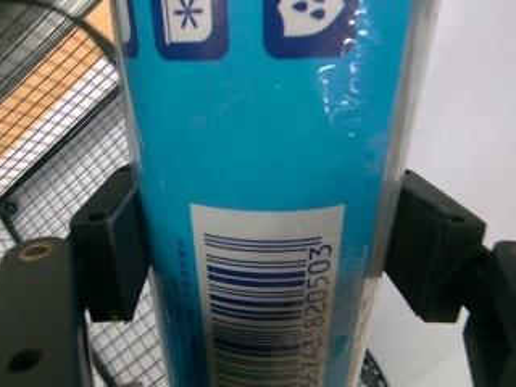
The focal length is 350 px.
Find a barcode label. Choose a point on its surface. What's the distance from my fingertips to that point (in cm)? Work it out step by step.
Where the fingertips would meet: pixel (254, 178), depth ≈ 10.8 cm
Barcode label: pixel (265, 252), depth ≈ 6.6 cm
Forward = object depth − fingertip depth = 6.6 − 10.8 = -4.2 cm
Right of the fingertips ≈ 0.0 cm
Down from the fingertips ≈ 1.6 cm
Distance = √(forward² + right² + down²) = √((-4.2)² + 0.0² + 1.6²) = 4.5 cm
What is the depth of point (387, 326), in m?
0.289
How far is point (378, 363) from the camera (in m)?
0.289
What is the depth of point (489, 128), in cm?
28.2
